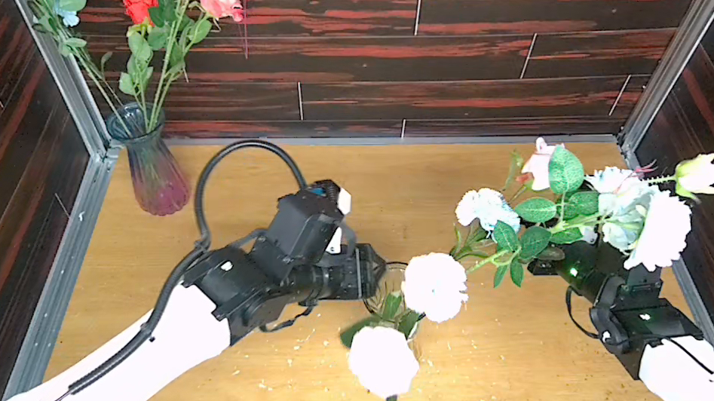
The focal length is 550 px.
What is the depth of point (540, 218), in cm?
58.7
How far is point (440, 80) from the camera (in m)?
1.09
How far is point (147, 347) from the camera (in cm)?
46.6
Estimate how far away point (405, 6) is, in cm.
98.3
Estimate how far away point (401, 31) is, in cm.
102.2
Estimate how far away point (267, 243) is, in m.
0.56
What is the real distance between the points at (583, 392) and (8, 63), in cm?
109.0
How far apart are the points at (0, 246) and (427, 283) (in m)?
0.71
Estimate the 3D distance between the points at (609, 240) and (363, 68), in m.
0.68
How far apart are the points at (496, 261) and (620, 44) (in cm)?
66.0
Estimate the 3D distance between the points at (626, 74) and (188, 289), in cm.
100.9
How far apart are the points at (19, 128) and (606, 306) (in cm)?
94.8
